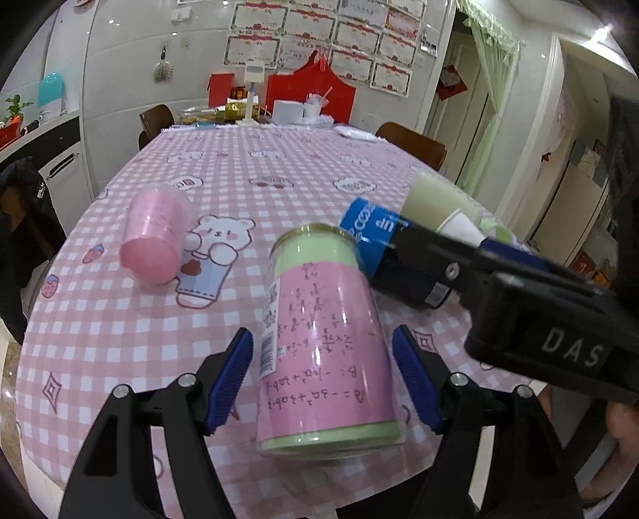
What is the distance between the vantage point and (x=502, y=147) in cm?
158.0

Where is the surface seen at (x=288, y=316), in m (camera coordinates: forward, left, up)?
(0.112, 0.016, -0.023)

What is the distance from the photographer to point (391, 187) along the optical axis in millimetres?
445

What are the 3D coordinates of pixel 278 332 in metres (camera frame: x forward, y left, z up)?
(0.110, 0.020, -0.030)

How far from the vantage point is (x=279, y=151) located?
0.499m

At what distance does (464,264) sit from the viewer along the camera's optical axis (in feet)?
0.224

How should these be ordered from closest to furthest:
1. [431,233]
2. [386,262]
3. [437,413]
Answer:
[437,413] < [431,233] < [386,262]

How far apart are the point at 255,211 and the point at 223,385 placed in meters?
0.241

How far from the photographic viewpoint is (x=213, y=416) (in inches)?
2.41

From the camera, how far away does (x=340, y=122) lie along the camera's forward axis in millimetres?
1065

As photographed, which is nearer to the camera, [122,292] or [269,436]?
[269,436]

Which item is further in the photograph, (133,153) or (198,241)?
(133,153)

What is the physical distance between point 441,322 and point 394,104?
1532 mm

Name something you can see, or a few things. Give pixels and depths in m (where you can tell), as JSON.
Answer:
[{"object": "table", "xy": [100, 319]}, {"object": "pink cup", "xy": [154, 233], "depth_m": 0.147}]

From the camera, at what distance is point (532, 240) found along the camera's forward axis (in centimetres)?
250.0

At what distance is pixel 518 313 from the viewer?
40mm

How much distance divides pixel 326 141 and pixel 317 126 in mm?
185

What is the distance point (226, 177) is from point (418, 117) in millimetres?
1550
